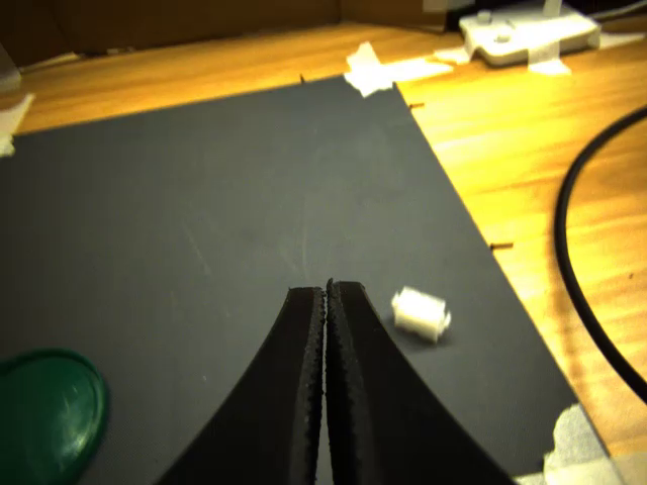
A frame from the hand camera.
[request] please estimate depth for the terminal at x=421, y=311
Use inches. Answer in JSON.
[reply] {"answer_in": 10.8}
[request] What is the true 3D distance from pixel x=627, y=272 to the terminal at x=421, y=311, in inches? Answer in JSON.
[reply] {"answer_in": 4.0}
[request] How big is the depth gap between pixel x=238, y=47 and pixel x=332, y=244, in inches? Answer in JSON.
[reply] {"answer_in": 5.7}
